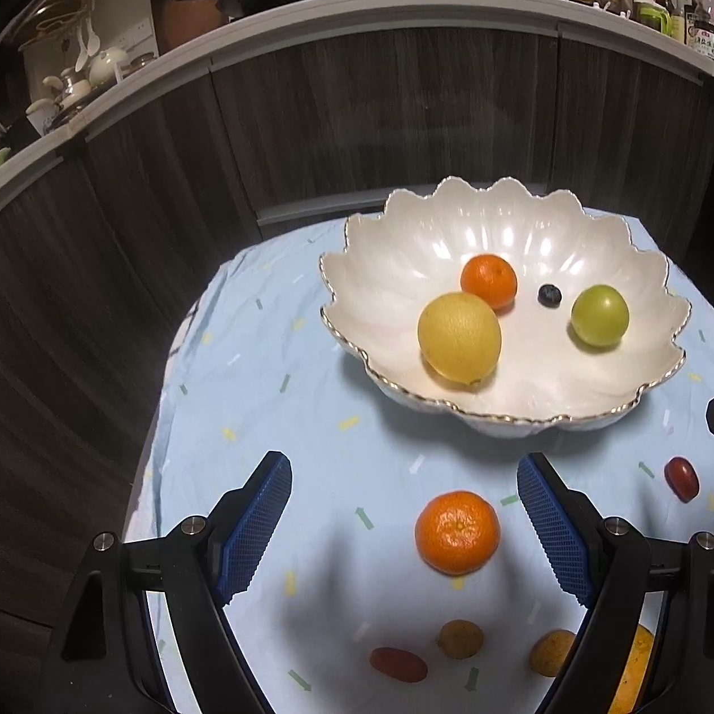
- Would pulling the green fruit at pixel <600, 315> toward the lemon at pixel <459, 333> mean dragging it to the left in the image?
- yes
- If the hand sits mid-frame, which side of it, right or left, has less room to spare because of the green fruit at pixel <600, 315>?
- right
